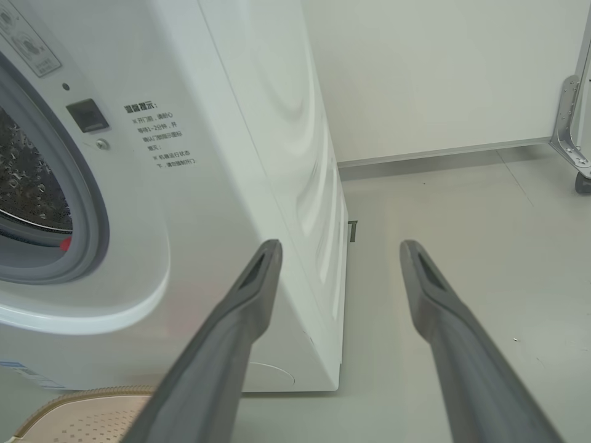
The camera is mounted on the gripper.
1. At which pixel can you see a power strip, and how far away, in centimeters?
I don't see any power strip in this image.
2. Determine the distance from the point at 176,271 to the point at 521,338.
roughly 52.4 cm
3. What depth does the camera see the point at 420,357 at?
Somewhere near 47.4 cm.
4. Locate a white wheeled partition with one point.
446,74
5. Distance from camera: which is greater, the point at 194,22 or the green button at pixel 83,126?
This image doesn't seem to have a green button in it.
